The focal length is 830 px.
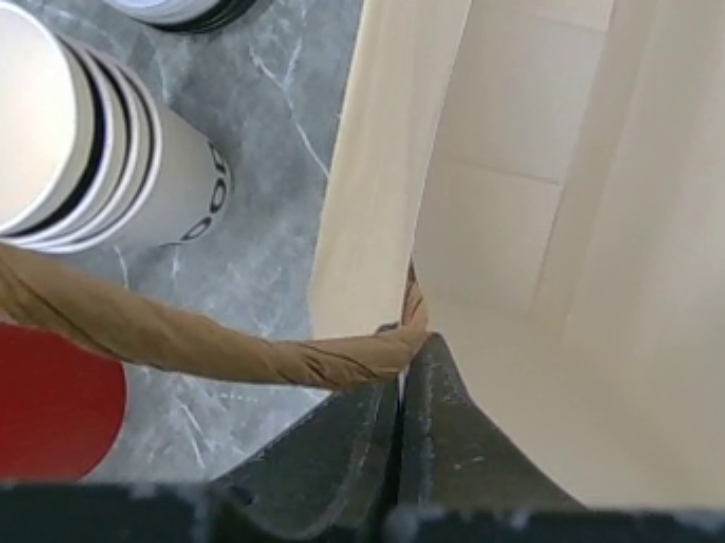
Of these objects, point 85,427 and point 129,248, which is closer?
point 85,427

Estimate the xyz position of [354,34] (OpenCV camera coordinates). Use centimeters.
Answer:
(-0.4, -12.9, 45.1)

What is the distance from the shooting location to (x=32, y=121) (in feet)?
0.995

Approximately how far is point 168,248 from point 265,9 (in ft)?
0.470

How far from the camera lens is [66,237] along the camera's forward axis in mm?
336

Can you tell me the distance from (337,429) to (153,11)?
0.373 metres

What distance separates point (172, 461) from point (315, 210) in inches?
6.17

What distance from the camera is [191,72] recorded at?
473 millimetres

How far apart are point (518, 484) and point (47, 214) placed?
0.879ft

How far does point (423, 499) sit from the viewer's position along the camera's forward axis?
75mm

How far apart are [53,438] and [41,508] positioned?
412 mm

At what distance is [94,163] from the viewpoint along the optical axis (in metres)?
0.313

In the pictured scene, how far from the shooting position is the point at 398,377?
119 millimetres

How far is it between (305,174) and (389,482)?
375 millimetres

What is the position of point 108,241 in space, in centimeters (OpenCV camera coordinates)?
(-10.7, -1.3, 36.6)

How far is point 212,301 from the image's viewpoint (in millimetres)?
461

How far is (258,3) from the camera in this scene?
0.466 m

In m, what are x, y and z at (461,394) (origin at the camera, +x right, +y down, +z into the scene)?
(0.013, 0.016, 0.109)

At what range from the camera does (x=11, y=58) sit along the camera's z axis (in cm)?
30.7
